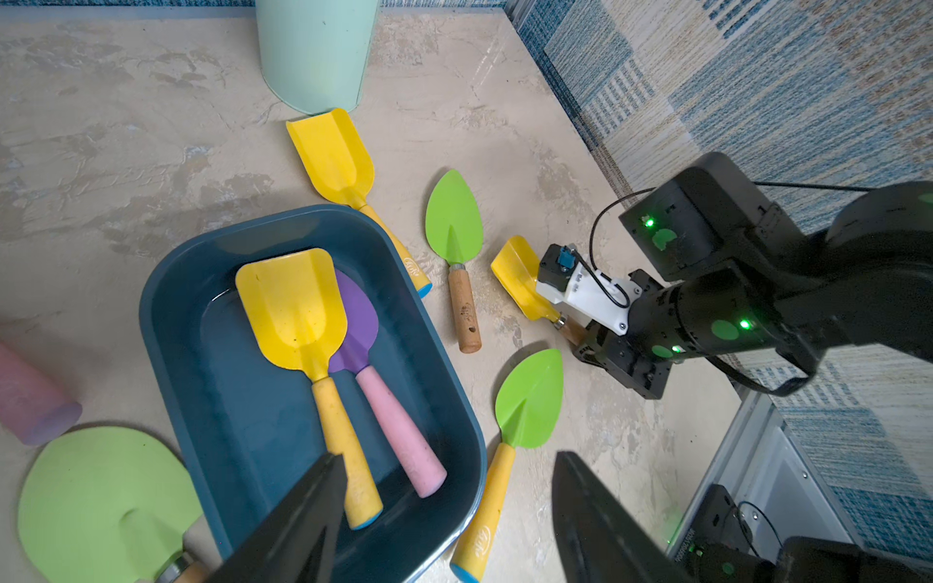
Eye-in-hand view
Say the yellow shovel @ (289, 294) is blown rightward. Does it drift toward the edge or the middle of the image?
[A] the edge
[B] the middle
B
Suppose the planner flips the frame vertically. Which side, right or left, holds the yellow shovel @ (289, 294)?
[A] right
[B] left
B
